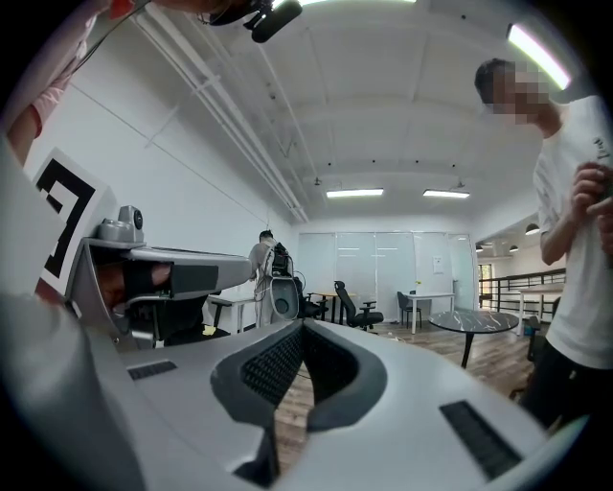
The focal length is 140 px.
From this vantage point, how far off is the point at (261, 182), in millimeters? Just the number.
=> 2779
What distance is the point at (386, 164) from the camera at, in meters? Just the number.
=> 2.865
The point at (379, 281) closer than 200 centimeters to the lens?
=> No
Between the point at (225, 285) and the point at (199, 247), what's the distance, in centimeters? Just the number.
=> 183.6
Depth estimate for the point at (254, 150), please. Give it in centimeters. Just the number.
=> 174.8
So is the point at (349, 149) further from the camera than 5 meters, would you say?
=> No
